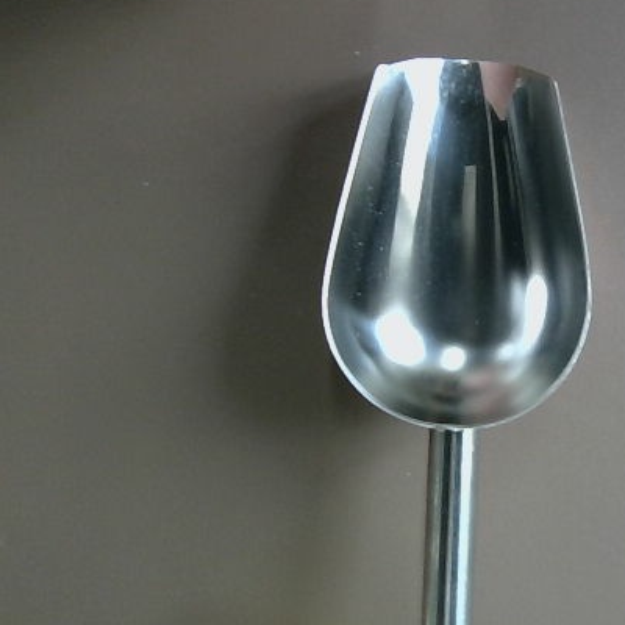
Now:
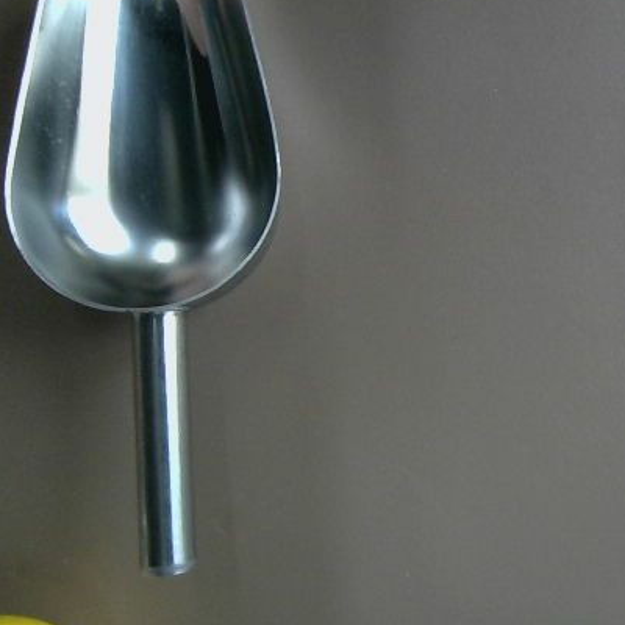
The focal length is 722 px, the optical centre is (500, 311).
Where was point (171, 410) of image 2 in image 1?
[465, 528]
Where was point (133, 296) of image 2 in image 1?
[432, 409]
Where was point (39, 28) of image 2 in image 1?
[364, 135]
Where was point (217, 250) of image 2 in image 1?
[504, 364]
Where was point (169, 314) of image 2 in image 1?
[468, 431]
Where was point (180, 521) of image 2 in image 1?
out of view
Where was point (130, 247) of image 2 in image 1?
[427, 356]
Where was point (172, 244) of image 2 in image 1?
[460, 353]
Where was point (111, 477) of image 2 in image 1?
[348, 569]
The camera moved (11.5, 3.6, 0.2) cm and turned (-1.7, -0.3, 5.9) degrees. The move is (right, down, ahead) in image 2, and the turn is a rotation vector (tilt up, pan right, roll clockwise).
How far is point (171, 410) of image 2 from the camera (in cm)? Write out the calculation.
Match in image 1: (465, 528)
Lens distortion: small
Without the rotation = (465, 528) rotated by (1.7, 0.3, -5.9) degrees = (490, 507)
Parallax in x = 490 - 171 = 319 px
Pixels from centre = 490 - 500 = -10 px
Depth = (focal length * move right - pixels from centre * move ahead) / parallax = (722 * 11.5 - (-10) * 0.2) / 319 = (8303 - (-2)) / 319 = 8305 / 319 = 26.0 cm
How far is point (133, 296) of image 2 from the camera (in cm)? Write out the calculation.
Match in image 1: (432, 409)
Lens distortion: small
Without the rotation = (432, 409) rotated by (1.7, 0.3, -5.9) degrees = (445, 394)
Parallax in x = 445 - 133 = 312 px
Pixels from centre = 445 - 500 = -55 px
Depth = (focal length * move right - pixels from centre * move ahead) / parallax = (722 * 11.5 - (-55) * 0.2) / 312 = (8303 - (-11)) / 312 = 8314 / 312 = 26.6 cm
